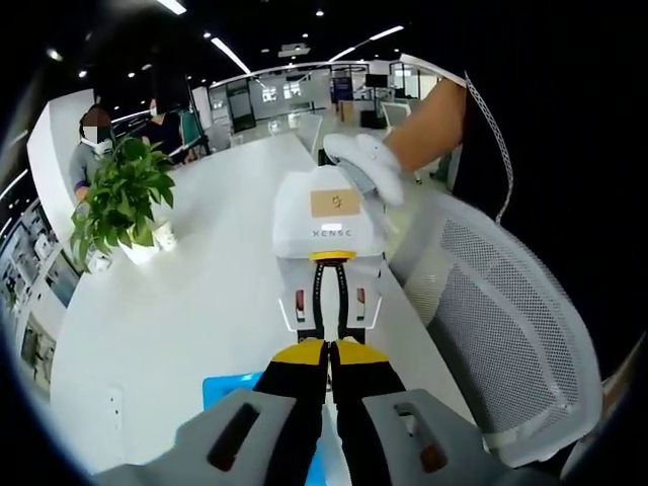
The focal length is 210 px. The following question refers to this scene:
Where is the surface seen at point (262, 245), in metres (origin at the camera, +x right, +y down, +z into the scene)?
(-0.146, 0.001, 0.463)

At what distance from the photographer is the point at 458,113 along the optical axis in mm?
210

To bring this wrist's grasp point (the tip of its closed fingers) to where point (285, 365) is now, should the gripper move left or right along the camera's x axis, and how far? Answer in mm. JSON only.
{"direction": "left", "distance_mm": 21}

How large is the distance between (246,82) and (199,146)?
4.38 m

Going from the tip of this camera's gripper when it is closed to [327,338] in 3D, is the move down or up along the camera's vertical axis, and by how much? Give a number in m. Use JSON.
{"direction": "down", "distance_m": 0.077}

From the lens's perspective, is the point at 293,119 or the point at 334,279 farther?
the point at 293,119

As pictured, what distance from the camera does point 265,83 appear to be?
4.16m

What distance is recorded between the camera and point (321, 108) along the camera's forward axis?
485.2 centimetres

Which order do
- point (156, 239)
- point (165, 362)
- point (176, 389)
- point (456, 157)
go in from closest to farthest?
point (176, 389) < point (165, 362) < point (156, 239) < point (456, 157)

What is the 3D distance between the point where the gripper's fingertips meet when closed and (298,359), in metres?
0.04

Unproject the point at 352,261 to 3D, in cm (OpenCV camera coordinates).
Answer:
(1.9, 1.3, 16.7)

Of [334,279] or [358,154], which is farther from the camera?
[334,279]

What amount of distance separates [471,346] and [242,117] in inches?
239.78

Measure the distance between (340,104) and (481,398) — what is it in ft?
17.12

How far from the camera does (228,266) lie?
422 millimetres

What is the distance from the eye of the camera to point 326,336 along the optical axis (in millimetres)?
293

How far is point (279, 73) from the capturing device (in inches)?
159.39

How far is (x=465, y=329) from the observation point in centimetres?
24.8

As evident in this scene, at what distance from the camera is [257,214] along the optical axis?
0.57m

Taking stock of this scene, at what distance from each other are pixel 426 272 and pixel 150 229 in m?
0.61

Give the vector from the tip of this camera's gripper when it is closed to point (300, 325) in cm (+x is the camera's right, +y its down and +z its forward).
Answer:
(-2.6, 0.7, 5.1)

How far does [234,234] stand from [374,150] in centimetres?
48.0

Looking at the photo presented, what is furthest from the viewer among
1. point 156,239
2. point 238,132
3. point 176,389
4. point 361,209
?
point 238,132

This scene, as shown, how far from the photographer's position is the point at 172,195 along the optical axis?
486mm

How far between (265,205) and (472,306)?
0.57m

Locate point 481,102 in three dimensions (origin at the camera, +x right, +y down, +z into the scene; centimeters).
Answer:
(19.8, -18.4, 17.5)

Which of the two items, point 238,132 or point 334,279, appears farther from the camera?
point 238,132
